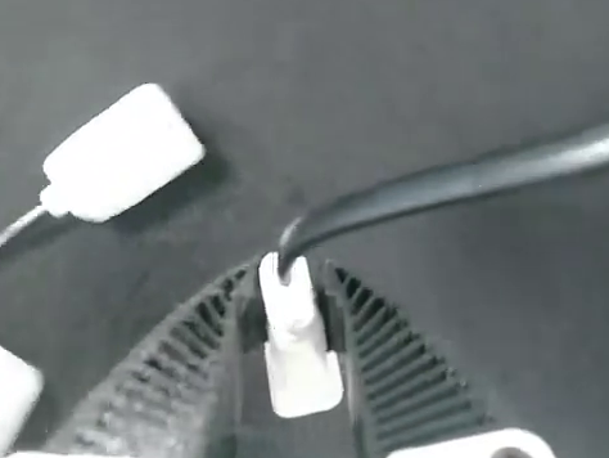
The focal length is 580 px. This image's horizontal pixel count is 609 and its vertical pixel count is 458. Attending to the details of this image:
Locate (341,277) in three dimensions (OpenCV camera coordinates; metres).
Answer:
(0.008, 0.010, 0.126)

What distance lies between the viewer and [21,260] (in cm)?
22.8

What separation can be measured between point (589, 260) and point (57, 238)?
7.65 inches

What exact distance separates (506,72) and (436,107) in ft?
0.096

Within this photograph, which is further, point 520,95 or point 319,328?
point 520,95

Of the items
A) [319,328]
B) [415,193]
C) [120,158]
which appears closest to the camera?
[415,193]

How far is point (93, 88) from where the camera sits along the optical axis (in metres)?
0.235

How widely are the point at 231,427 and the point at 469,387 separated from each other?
39mm

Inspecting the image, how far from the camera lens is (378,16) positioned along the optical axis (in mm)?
224

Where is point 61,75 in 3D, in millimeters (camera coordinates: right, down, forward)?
(-98, -62, 238)

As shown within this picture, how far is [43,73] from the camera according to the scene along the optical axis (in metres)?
0.239

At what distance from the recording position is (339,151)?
0.716 ft

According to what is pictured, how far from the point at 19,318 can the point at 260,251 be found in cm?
9.3

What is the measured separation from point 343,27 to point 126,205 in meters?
0.107

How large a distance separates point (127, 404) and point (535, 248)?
0.516ft

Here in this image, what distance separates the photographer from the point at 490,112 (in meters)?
0.212

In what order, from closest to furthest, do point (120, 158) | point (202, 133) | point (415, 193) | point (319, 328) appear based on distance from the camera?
point (415, 193) → point (319, 328) → point (120, 158) → point (202, 133)

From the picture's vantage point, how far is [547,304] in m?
0.199

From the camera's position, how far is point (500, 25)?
0.710 feet

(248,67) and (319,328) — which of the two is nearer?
(319,328)

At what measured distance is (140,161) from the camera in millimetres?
205

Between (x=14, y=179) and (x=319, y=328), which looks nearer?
(x=319, y=328)

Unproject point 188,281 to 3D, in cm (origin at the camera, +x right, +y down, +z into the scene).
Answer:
(-4.3, 1.9, 21.9)
